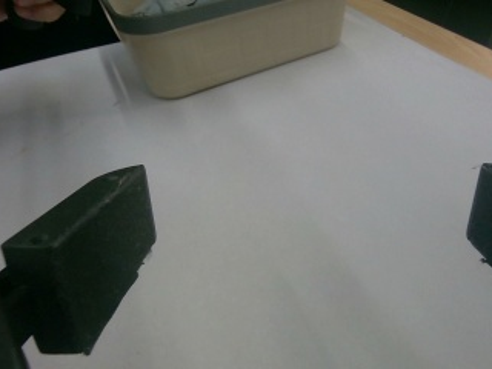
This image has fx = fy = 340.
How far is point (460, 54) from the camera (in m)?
0.448
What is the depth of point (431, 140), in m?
0.303
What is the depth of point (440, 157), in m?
0.288
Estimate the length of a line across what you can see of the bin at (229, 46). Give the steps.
Real size ≈ 22.3 cm
Edge pixels: (128, 49), (325, 49)
Apparent size = 325 - 128 = 197 px
